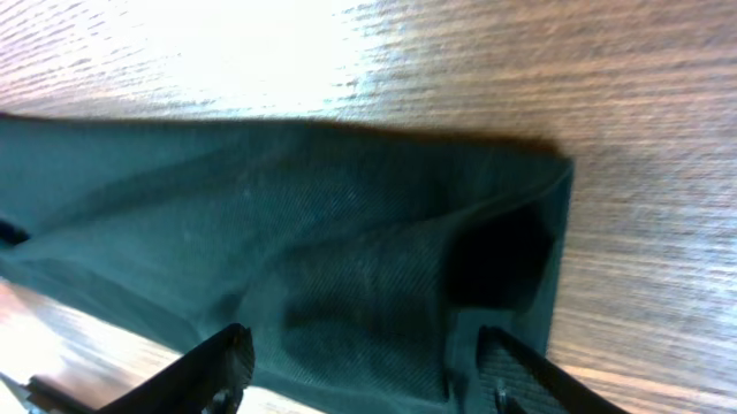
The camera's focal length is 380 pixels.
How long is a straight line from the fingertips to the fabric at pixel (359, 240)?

The gap is 3.0 centimetres.

